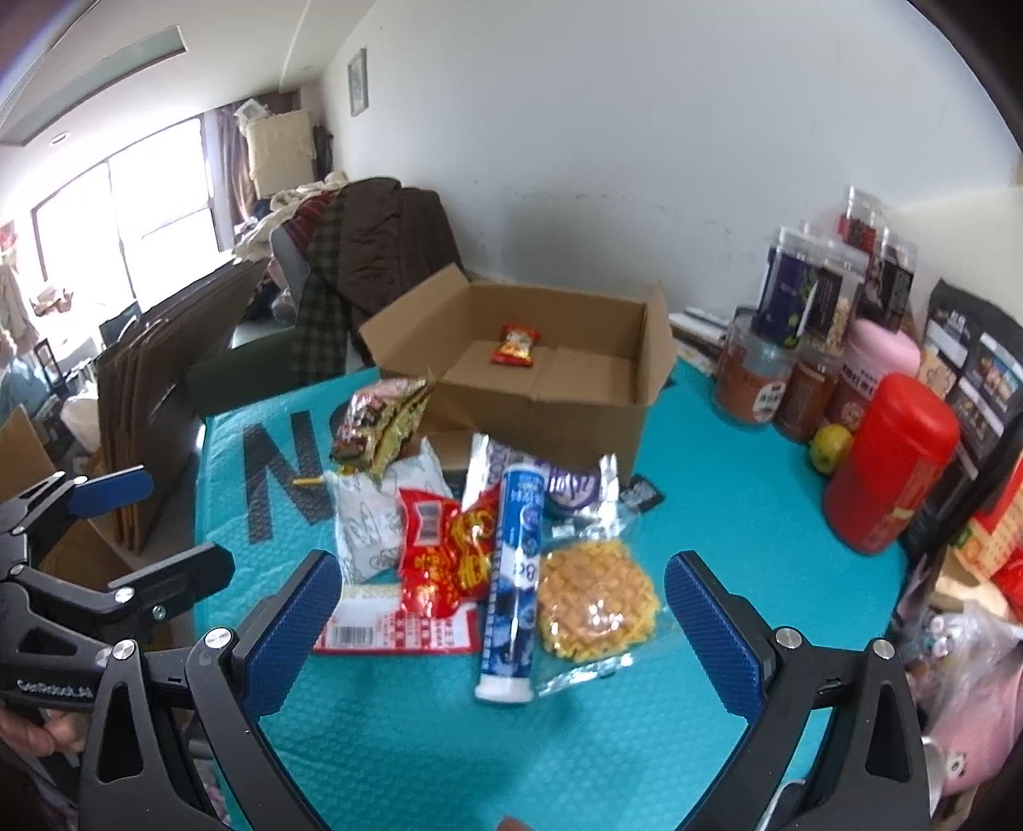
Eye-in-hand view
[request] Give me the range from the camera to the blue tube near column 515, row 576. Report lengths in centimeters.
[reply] Roughly 21.5 centimeters
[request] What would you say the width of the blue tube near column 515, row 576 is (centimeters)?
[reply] Roughly 2.8 centimeters
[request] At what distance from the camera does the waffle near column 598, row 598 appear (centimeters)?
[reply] Roughly 22.7 centimeters
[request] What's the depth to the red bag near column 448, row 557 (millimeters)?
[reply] Roughly 259 millimeters
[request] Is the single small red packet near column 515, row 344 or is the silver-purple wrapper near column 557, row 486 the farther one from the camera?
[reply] The single small red packet
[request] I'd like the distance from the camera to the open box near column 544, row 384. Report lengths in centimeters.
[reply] Roughly 45.4 centimeters
